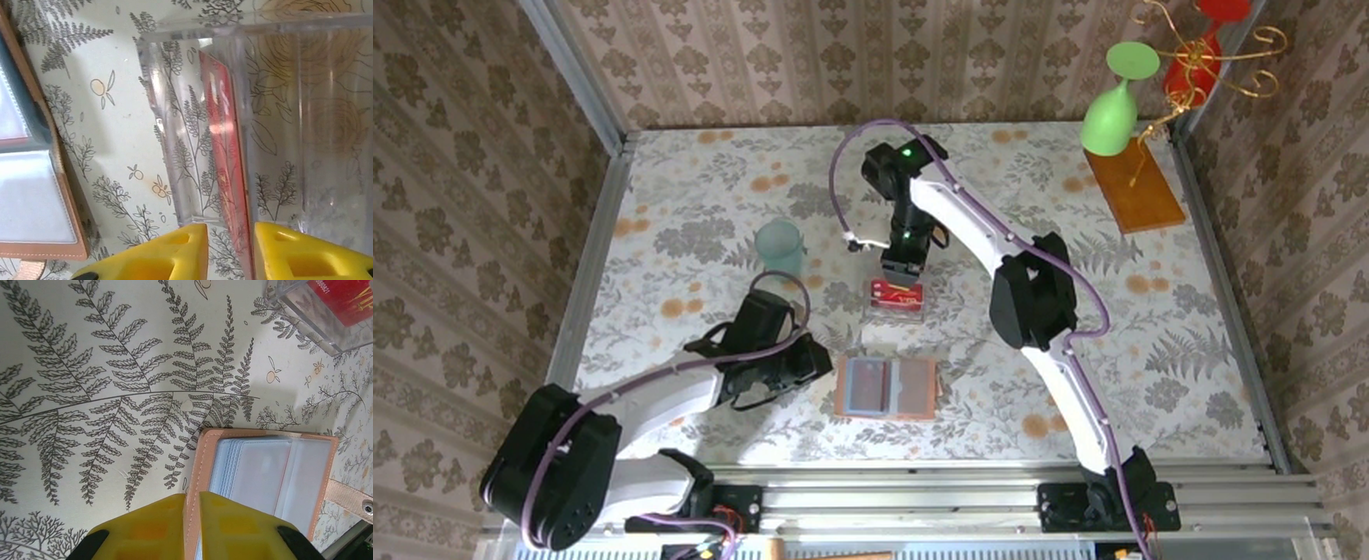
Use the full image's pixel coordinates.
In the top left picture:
What forward distance along the tool axis separates the fingertips from the holder at [16, 167]?
(a) 133 mm (b) 77 mm (c) 25 mm (d) 44 mm
Answer:
b
Compute the lateral displacement of the holder at [16, 167] from the center of the fingertips.
(a) left: 122 mm (b) right: 122 mm
Answer:
a
